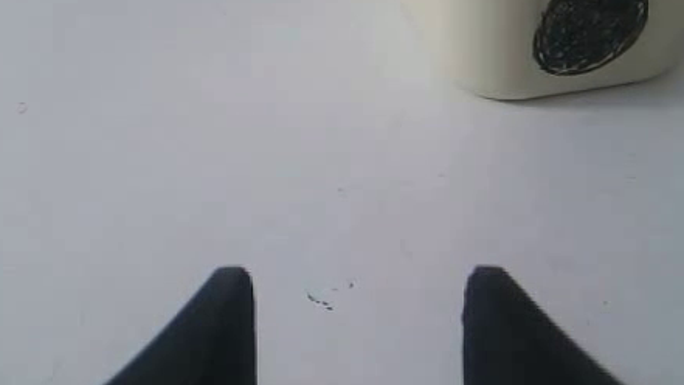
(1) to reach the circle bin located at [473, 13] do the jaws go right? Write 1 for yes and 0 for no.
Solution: 1
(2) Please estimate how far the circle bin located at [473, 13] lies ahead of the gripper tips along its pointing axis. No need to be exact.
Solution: 31 centimeters.
